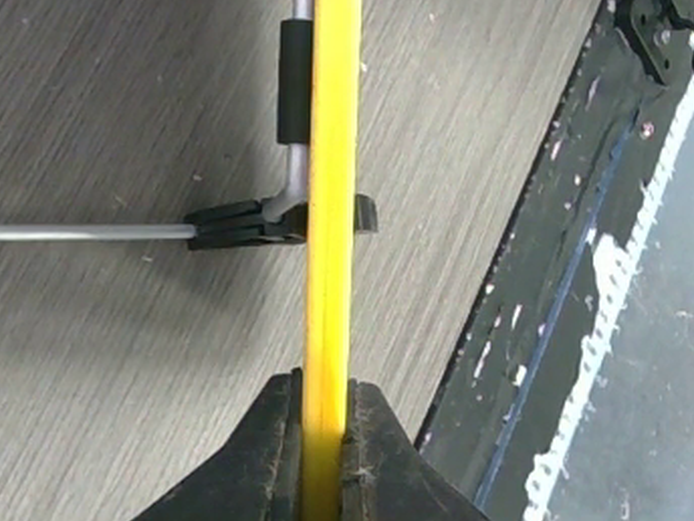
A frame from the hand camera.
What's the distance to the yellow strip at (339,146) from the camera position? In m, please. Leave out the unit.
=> 0.112
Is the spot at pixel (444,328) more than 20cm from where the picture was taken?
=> yes
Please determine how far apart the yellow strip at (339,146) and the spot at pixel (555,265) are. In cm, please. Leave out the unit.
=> 39.1
